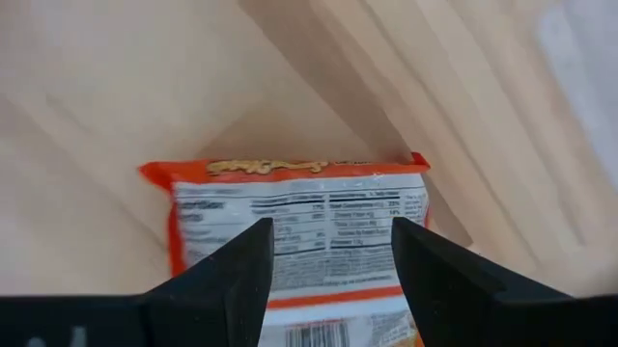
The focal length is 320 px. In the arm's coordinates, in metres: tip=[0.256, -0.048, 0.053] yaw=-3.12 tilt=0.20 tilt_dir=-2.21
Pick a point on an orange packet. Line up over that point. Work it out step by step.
Orange packet: pixel (300, 226)
Spot straight below the gripper: (320, 199)
Error right in the image ~ -0.009 m
Error up in the image ~ -0.012 m
Image right, in the arm's axes = (cos(yaw), sin(yaw)) = (cos(-3.12), sin(-3.12)) = (-1.000, -0.022)
Image up, in the arm's axes = (-sin(yaw), cos(yaw)) = (0.022, -1.000)
Move = error right * image right + error up * image up = -0.009 * (-1.000, -0.022) + (-0.012) * (0.022, -1.000) = (0.009, 0.012) m
Target = tip + move = (0.256, -0.048) + (0.009, 0.012) = (0.265, -0.036) m
Distance to move = sqrt(0.009**2 + 0.012**2) = 0.015 m
Lined up before moving (within 0.02 m)? 0.015 < 0.02, so yes
